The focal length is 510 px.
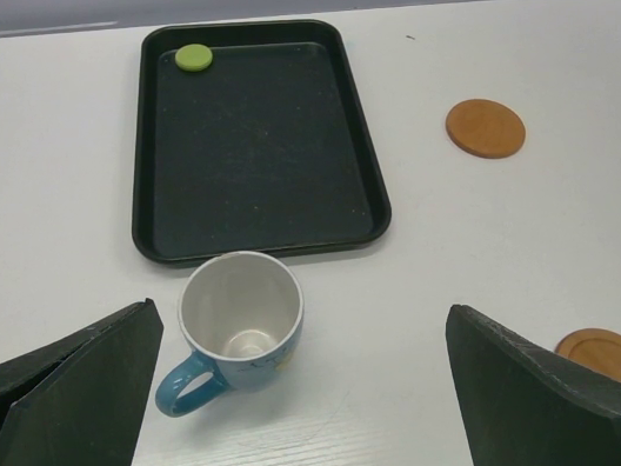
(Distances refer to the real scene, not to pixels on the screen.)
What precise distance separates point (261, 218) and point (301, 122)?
0.451ft

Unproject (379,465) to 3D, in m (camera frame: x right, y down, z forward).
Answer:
(0.052, 0.176, 0.377)

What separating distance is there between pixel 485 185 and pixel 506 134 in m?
0.081

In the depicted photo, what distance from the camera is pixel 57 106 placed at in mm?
586

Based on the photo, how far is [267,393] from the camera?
406 millimetres

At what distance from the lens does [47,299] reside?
0.449 metres

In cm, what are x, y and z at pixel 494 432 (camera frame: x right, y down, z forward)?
(4.0, 4.3, 10.6)

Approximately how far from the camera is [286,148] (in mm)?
557

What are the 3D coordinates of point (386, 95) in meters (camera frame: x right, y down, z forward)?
(0.090, -0.162, 0.610)

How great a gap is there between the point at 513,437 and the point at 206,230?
1.389 ft

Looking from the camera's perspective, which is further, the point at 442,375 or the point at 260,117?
the point at 260,117

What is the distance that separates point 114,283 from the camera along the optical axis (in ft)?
1.510

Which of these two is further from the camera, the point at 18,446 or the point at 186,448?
the point at 186,448

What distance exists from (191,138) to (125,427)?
0.473 meters

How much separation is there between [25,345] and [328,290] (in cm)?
26.1

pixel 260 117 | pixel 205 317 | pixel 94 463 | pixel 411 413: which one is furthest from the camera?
pixel 260 117

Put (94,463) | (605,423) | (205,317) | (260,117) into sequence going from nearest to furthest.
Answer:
(605,423), (94,463), (205,317), (260,117)

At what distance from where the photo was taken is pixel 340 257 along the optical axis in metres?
0.481

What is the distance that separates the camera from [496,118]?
589 mm

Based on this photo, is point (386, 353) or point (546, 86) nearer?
point (386, 353)

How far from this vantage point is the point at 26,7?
652 millimetres

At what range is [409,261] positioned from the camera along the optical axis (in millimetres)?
481

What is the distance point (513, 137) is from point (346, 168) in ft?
0.645
